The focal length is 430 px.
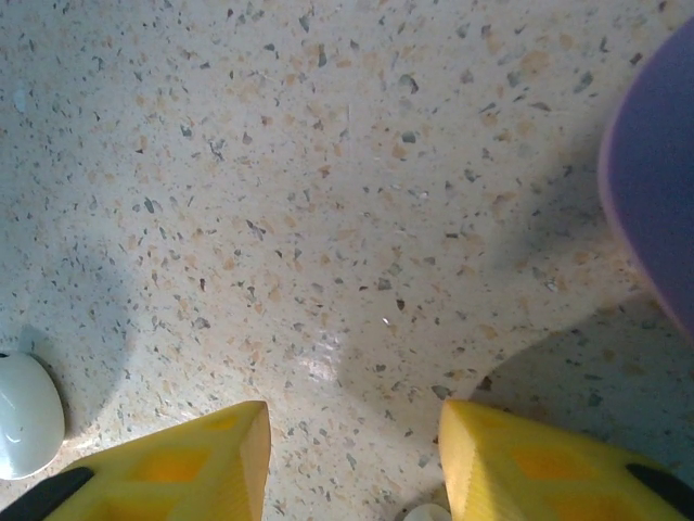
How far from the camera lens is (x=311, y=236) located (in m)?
0.102

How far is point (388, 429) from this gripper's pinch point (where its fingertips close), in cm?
1.2

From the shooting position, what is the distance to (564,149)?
75 mm

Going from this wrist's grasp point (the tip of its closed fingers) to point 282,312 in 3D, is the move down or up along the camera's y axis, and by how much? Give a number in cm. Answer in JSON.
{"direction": "up", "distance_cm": 2.2}

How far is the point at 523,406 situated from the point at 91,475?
0.077 m

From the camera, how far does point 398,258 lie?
0.093 metres

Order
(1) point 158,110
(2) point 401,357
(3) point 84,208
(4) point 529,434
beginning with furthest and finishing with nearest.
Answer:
(3) point 84,208, (1) point 158,110, (2) point 401,357, (4) point 529,434

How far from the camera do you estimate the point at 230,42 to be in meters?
0.103

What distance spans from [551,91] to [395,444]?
0.082 meters

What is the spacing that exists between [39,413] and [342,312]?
0.133 m

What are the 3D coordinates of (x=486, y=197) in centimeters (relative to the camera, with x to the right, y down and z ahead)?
(2.7, -1.3, 8.2)

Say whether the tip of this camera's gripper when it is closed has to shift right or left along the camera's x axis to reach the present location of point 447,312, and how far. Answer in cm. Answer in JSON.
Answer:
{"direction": "right", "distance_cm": 1.9}

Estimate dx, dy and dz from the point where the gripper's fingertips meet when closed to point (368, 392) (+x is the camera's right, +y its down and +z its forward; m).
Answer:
(0.003, -0.004, 0.009)

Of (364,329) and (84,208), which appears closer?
(364,329)

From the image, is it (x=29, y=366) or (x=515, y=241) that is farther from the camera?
(x=29, y=366)

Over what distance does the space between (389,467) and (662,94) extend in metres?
0.091

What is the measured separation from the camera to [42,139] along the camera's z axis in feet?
0.477

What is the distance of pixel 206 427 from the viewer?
0.253 ft

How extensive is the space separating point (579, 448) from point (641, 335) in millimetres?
23

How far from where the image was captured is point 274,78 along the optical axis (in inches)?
3.91

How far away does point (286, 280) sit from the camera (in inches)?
4.22

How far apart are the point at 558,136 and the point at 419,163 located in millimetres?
26

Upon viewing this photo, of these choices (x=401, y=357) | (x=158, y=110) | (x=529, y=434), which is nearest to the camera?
(x=529, y=434)

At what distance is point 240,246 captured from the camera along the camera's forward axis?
113 mm

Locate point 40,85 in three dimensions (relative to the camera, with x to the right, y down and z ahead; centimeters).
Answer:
(-10.3, -6.0, 14.1)

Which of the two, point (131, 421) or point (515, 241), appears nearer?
point (515, 241)

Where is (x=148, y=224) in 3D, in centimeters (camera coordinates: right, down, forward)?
(-6.1, -1.2, 12.8)
